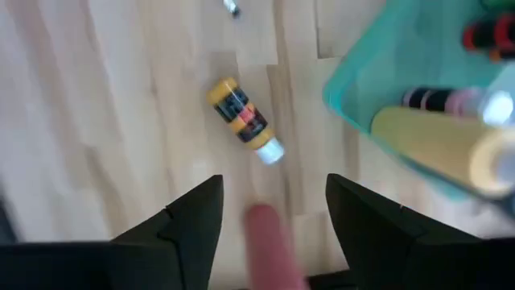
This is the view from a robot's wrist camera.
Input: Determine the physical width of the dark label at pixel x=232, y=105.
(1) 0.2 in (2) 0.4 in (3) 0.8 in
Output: (3) 0.8 in
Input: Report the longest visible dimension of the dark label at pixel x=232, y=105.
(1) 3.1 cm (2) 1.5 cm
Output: (1) 3.1 cm
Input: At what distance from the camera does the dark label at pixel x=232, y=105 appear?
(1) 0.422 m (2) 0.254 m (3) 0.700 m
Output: (2) 0.254 m
